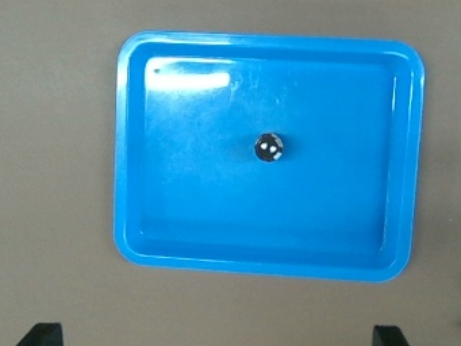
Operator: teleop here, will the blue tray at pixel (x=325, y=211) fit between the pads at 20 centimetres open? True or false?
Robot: False
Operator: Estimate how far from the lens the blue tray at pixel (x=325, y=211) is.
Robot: 60.7 centimetres
